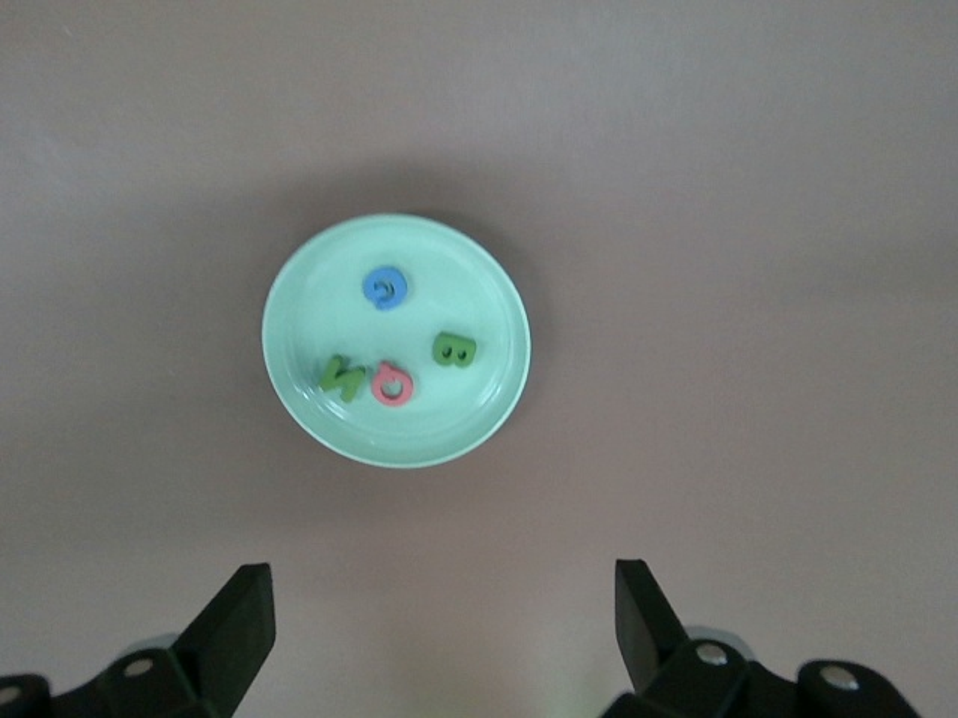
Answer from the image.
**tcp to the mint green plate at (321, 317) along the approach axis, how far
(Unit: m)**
0.288 m forward.

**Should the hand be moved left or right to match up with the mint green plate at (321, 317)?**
It's left for the mint green plate at (321, 317).

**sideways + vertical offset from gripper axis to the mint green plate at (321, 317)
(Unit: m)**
It's 0.109 m left and 0.060 m up.

